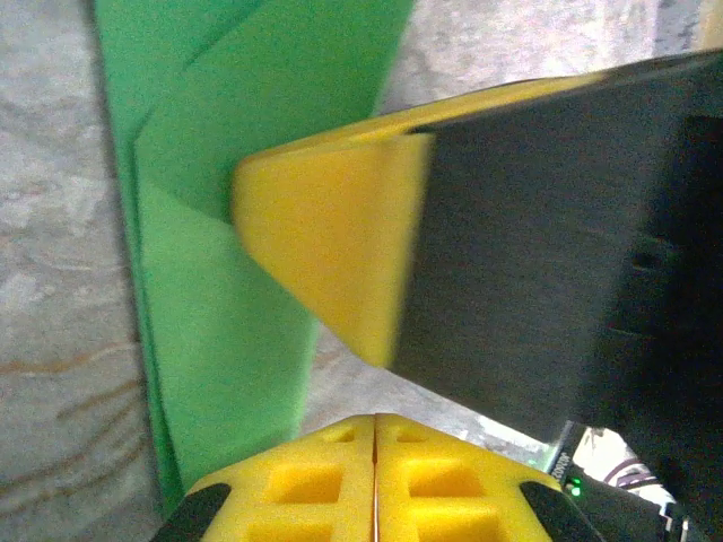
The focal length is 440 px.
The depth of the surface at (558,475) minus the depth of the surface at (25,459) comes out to 256 millimetres.
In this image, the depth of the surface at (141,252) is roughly 74 millimetres.
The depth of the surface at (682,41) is 412 millimetres.
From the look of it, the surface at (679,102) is 53 millimetres from the camera.
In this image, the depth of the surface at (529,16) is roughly 172 millimetres.
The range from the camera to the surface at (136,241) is 73 millimetres.
